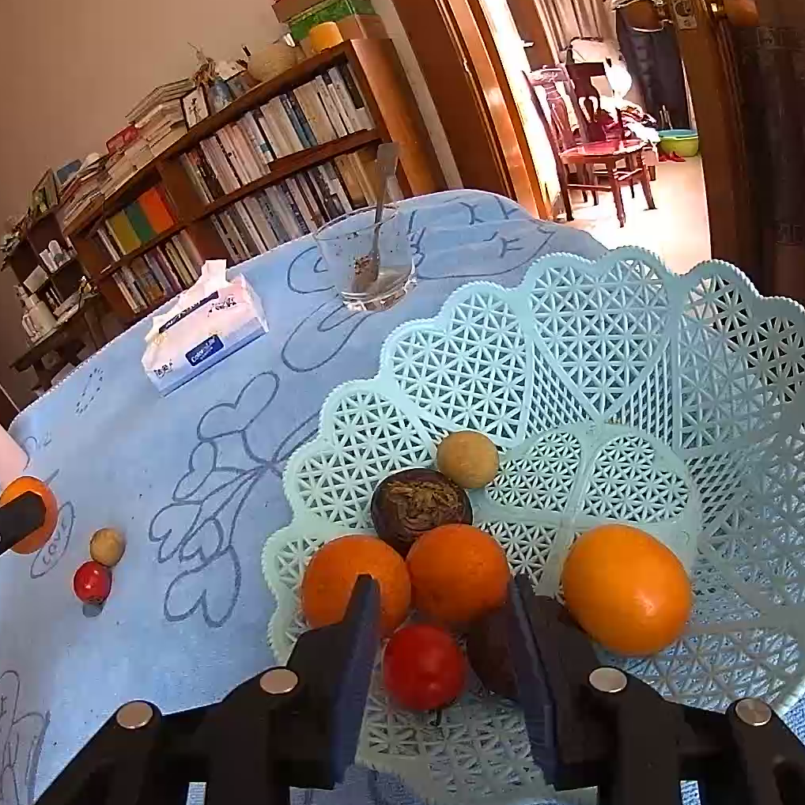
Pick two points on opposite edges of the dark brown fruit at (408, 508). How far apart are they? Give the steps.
Actual size ≈ 3.8 cm
Endpoints: (374, 525), (458, 485)
Apparent size = √((458 - 374)² + (525 - 485)²) = 93 px
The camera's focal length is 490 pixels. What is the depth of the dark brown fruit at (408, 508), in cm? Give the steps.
Depth = focal length × actual size / apparent size = 490 × 3.8 / 93 = 20.0 cm
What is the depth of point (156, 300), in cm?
174.7
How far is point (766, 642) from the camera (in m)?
0.099
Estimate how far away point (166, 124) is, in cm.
105.3
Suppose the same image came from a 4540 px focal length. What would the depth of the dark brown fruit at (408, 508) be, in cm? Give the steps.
Depth = focal length × actual size / apparent size = 4540 × 3.8 / 93 = 185.5 cm
